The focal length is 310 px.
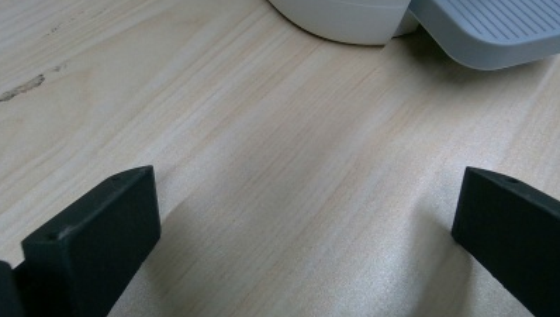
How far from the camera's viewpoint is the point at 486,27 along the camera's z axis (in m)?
0.099

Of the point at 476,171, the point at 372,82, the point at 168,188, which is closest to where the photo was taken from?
the point at 476,171

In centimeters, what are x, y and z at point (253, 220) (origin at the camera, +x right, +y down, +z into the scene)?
(-0.9, 2.0, 10.1)

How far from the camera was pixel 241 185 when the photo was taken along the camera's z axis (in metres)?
0.107

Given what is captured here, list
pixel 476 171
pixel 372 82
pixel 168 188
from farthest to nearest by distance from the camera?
pixel 372 82 > pixel 168 188 > pixel 476 171

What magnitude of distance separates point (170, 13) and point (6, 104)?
0.257ft

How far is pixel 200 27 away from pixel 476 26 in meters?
0.110

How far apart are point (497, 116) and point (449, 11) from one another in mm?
47

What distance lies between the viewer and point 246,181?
4.23 inches

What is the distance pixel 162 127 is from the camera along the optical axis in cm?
11.7

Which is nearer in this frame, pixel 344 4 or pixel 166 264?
pixel 166 264

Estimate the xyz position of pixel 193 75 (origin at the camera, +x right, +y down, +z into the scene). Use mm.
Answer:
(-36, -35, 128)

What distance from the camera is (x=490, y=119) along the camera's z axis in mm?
119

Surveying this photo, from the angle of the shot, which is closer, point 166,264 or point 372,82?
point 166,264

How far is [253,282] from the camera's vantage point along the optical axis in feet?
0.305

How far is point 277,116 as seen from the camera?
0.119 metres

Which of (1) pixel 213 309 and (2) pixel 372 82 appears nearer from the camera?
(1) pixel 213 309

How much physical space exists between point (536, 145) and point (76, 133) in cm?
17.4

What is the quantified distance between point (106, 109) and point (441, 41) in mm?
129

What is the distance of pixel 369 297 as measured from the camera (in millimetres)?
91

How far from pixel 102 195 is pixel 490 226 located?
9.2cm

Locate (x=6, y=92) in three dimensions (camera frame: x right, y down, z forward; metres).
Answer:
(-0.112, -0.027, 0.123)

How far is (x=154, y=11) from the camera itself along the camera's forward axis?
0.474ft
